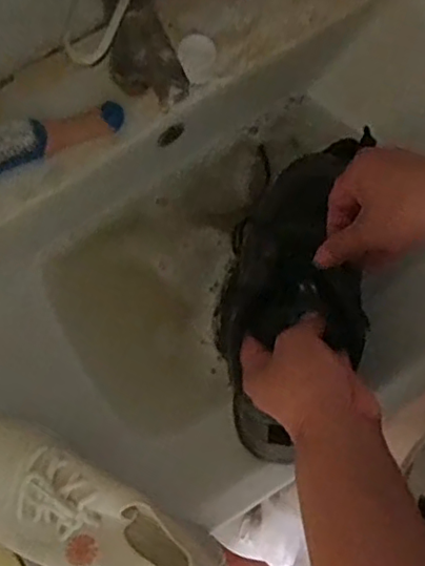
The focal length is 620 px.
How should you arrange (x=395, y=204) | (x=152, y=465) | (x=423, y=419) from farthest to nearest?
(x=423, y=419) → (x=152, y=465) → (x=395, y=204)

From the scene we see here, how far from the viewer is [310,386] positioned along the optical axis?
1.282ft

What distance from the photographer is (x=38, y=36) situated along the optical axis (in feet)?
1.98

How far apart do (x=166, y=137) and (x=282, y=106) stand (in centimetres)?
15.3

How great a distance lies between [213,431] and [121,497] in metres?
0.19

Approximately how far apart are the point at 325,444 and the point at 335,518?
0.04 m

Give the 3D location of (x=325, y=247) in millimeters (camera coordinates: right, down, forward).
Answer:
(87, -27, 489)

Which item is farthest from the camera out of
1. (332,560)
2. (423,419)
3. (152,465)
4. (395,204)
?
(423,419)

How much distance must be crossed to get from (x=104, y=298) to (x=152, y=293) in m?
0.05

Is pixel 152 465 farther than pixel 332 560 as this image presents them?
Yes

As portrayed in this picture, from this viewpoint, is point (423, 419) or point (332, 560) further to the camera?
point (423, 419)

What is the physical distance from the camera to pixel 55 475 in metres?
0.48

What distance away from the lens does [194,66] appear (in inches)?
23.97

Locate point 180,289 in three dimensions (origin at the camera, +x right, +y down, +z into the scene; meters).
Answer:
(-0.035, 0.007, 0.669)

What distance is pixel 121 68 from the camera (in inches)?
23.89

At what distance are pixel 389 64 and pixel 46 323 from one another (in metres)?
0.46

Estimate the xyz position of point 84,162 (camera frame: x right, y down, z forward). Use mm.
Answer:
(-125, -118, 614)

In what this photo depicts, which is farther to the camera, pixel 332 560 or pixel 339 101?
pixel 339 101

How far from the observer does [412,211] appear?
0.41 meters

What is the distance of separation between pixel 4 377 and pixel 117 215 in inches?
8.52

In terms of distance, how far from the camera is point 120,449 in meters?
0.63

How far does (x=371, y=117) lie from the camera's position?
0.73m

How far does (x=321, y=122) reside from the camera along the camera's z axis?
28.74 inches
